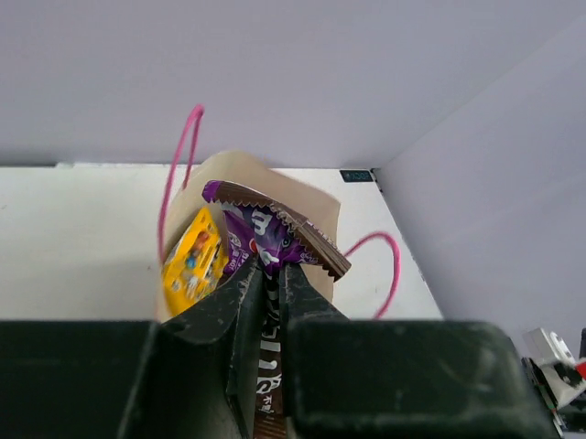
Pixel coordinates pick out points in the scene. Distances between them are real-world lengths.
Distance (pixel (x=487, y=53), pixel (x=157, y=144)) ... 23 in.
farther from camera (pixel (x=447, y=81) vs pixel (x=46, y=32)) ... Pixel (x=447, y=81).
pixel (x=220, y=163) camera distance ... 13 in.
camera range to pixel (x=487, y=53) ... 25 in.
